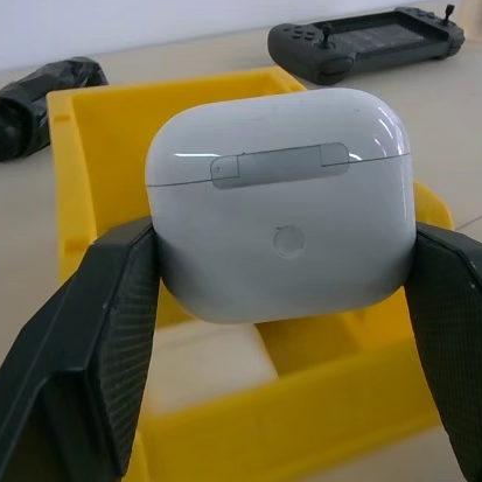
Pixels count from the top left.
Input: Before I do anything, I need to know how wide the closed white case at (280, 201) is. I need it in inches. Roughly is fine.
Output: Approximately 2 inches
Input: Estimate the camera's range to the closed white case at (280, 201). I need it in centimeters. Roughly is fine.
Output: Approximately 9 centimeters
